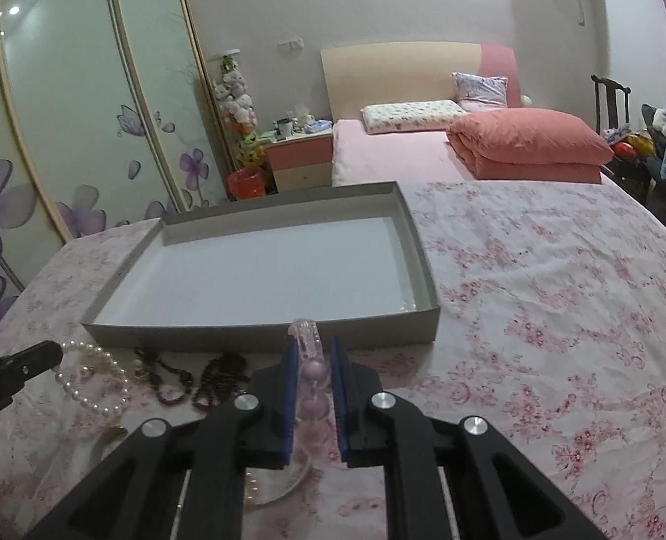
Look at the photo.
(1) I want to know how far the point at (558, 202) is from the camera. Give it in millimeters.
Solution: Its depth is about 322mm.
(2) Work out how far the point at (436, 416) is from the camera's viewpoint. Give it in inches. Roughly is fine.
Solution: I'd say 6in.
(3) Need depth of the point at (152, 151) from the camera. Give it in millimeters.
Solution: Somewhere near 1319mm.
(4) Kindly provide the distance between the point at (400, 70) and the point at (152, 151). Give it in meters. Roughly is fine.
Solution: It comes to 1.66m.
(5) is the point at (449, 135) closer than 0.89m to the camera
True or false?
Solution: false
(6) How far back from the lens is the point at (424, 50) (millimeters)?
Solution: The camera is 1609mm from the point at (424, 50).
